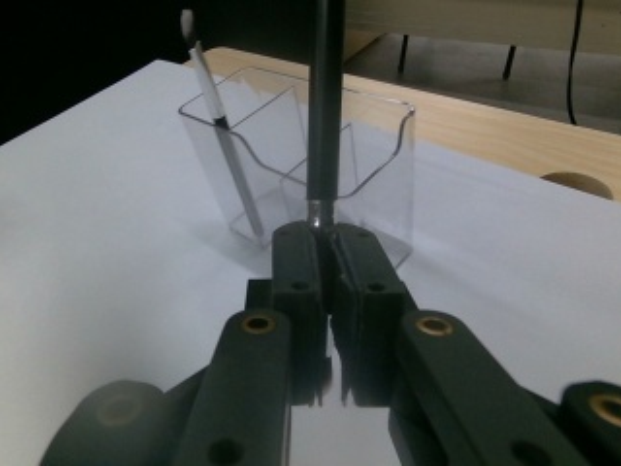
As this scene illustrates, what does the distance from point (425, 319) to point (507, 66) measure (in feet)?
6.069

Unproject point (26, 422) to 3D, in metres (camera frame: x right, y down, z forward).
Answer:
(-0.163, 0.108, 0.229)

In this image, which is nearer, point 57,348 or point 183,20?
point 183,20

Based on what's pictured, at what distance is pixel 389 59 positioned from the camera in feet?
6.305

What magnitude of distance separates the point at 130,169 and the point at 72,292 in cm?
14.7

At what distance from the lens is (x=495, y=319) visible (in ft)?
0.756

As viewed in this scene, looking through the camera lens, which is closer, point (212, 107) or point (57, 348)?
point (212, 107)

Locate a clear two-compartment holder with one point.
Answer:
(282,144)

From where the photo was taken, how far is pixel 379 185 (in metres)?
0.204

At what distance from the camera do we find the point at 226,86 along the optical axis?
0.873 ft

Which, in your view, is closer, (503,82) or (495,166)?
(495,166)

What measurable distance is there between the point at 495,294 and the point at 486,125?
0.665 ft

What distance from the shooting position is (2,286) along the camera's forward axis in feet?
1.024

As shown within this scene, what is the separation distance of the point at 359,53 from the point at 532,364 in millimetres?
2026

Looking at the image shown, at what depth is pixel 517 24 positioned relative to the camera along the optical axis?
1.252m

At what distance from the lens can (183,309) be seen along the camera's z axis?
0.883 feet

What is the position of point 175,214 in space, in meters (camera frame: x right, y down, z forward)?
(-0.111, -0.015, 0.338)

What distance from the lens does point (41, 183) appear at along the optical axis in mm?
409
